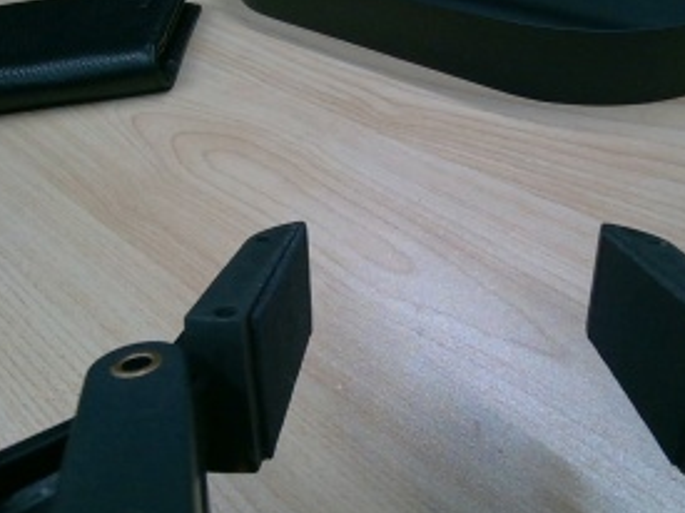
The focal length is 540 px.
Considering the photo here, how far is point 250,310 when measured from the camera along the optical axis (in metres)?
0.074

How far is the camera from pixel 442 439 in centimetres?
12.4

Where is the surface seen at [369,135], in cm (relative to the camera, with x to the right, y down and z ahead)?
(1.1, -4.6, 20.6)

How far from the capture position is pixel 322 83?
23.8cm

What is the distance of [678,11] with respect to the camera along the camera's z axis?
0.230 metres

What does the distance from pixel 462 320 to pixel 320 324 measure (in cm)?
3.9

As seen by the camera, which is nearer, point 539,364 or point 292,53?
point 539,364

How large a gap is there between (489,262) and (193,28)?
223 mm

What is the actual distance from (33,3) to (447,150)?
0.814 ft

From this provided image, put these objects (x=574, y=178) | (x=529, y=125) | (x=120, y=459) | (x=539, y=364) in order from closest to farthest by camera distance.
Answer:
(x=120, y=459)
(x=539, y=364)
(x=574, y=178)
(x=529, y=125)

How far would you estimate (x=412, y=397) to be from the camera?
0.132 m

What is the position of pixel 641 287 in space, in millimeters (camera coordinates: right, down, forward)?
(47, 5, 80)

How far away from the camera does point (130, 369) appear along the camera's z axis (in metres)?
0.071

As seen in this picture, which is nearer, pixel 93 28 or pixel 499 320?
pixel 499 320

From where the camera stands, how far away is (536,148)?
185mm

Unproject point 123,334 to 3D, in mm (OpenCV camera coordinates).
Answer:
(-62, 22, 163)

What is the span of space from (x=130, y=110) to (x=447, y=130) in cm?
14.2

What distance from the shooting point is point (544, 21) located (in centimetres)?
24.4

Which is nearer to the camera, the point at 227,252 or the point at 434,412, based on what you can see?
the point at 434,412

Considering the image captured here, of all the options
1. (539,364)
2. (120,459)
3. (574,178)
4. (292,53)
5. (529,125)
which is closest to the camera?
(120,459)

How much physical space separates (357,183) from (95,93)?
0.464 ft

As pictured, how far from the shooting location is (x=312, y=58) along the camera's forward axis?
0.254 metres

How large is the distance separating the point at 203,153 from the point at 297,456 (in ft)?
0.432
